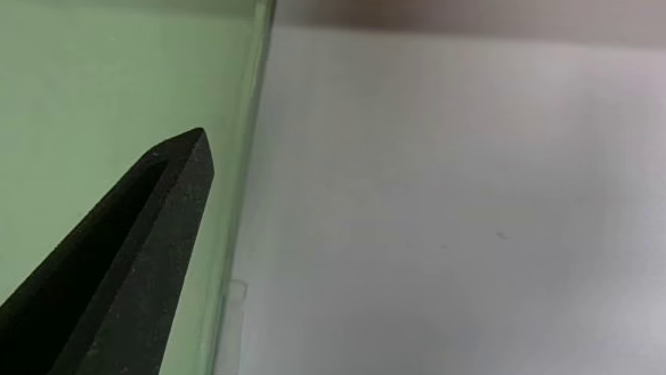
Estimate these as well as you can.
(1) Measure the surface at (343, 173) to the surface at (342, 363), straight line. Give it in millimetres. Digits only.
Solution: 58
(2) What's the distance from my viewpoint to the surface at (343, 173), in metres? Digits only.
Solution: 0.236
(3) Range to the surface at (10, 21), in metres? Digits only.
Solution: 0.272
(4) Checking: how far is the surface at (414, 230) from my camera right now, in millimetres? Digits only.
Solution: 227
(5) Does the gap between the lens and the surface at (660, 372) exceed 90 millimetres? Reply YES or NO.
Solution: YES
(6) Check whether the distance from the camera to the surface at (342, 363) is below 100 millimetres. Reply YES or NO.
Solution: NO
